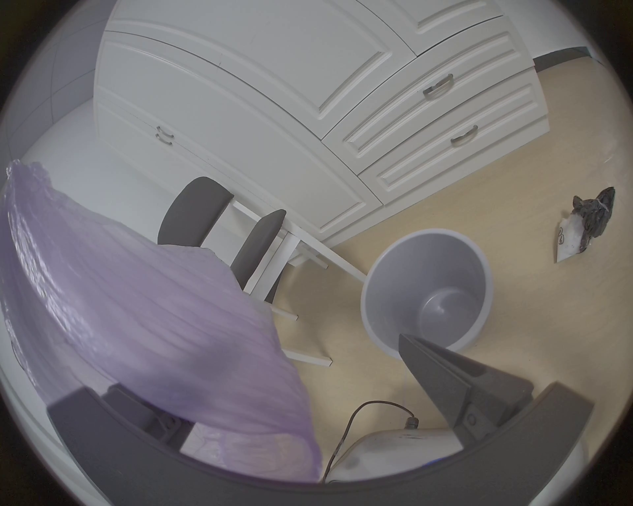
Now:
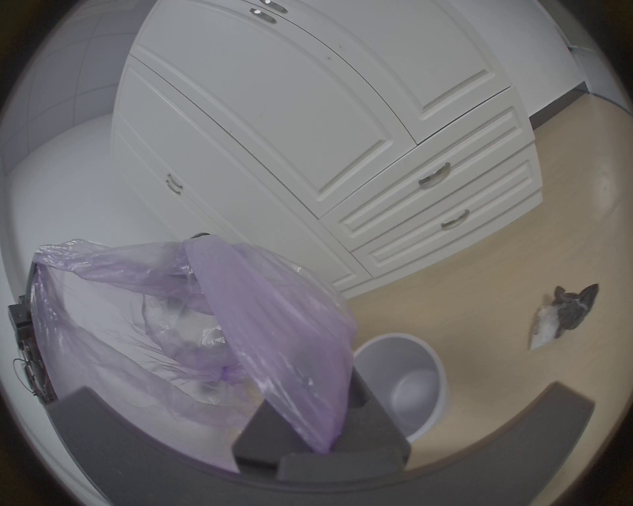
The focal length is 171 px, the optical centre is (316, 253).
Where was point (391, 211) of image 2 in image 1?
[397, 125]
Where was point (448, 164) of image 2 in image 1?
[451, 75]
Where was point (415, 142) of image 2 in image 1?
[415, 54]
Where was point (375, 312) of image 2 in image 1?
[387, 240]
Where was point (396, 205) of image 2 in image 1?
[402, 117]
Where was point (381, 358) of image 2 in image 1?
[404, 268]
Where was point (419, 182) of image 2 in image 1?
[424, 92]
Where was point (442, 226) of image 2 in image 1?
[452, 142]
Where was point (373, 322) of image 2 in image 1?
hidden
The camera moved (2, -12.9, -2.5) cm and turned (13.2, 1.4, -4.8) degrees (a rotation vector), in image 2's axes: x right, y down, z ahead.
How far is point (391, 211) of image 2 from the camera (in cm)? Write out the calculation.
In image 1: (397, 125)
Lens distortion: too large to triangulate
Depth ~ 53.0 cm
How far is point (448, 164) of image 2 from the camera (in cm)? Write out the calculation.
In image 1: (451, 75)
Lens distortion: too large to triangulate
Depth ~ 37.5 cm
